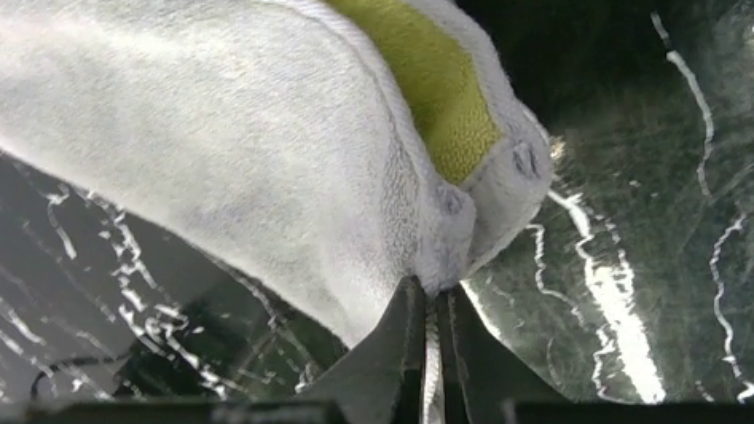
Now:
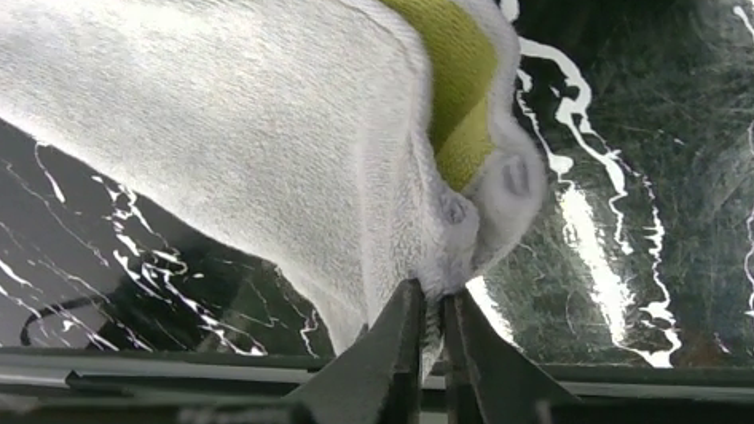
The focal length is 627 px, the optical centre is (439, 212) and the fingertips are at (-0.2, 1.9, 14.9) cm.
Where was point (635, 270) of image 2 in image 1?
[609, 316]
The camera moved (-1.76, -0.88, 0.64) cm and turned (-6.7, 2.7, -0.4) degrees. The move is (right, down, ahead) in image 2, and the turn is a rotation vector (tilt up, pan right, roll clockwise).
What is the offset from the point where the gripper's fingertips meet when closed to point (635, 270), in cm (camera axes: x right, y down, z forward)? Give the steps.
In image 1: (609, 316)
Lens distortion: small
With the camera's turn undone = (609, 316) rotated by (6.7, -2.7, 0.4) degrees = (575, 242)
Disparity in x = 575 - 635 = -60 px
Pixels from centre = 575 - 439 = 136 px
Depth = (focal length · move right - pixels from centre · move ahead) / disparity = (627 · (-1.76) - 136 · 0.64) / (-60) = (-1103.52 - 87.04) / (-60) = -1190.56 / (-60) = 19.8 cm
Right of the camera = (x - centre x) · depth / focal length = (635 - 439) · 19.8 / 627 = 6.2 cm
Down from the camera = (y - centre y) · depth / focal length = (270 - 212) · 19.8 / 627 = 1.8 cm
From the fingertips = (right, down, depth) - fingertips = (6.2, 1.8, 19.8) - (-0.2, 1.9, 14.9) = (6.4, -0.1, 4.9) cm
Between the fingers? no
